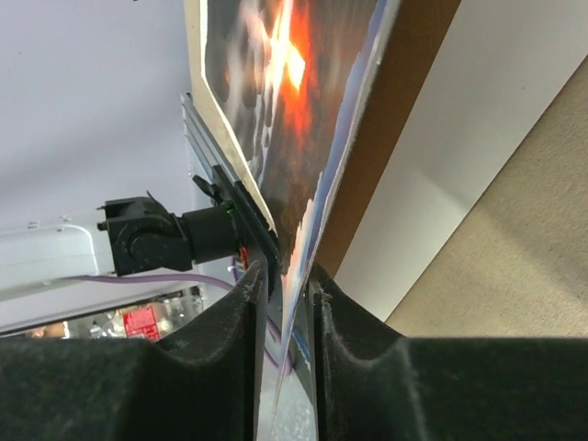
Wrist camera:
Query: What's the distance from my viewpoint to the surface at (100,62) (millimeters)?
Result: 579 millimeters, roughly.
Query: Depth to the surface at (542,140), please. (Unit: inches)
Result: About 5.1 inches.
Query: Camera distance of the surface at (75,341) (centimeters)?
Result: Looks like 3.4 centimeters.
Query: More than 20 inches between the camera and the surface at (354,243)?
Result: no
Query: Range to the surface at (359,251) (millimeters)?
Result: It's 248 millimeters away.
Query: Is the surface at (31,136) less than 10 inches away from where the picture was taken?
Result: no
